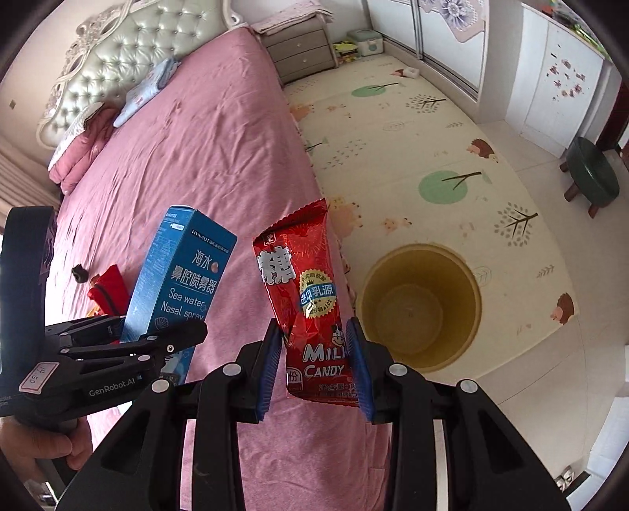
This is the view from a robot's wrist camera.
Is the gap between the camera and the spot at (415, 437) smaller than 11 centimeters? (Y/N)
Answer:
Y
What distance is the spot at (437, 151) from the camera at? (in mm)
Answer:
858 millimeters
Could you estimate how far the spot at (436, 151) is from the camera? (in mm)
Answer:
859 millimeters
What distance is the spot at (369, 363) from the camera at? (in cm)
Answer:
8.2 centimeters
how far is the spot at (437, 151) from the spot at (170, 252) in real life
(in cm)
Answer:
107.0 centimeters
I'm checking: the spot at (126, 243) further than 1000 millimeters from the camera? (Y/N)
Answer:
N
